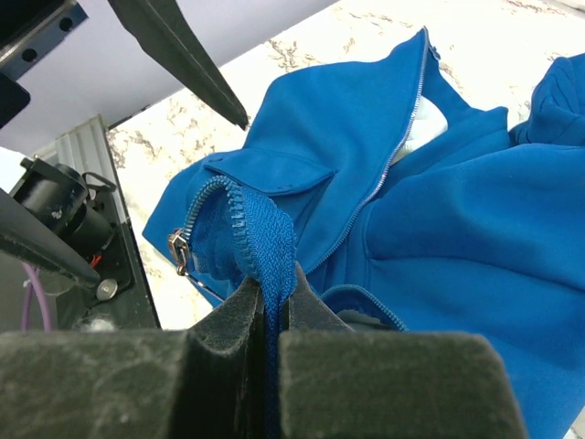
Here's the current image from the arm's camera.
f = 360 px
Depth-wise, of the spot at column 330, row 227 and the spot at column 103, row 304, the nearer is the spot at column 330, row 227.
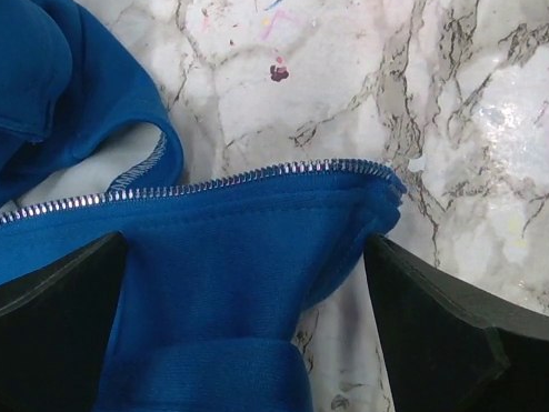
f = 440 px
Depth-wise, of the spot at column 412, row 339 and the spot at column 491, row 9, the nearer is the spot at column 412, row 339.
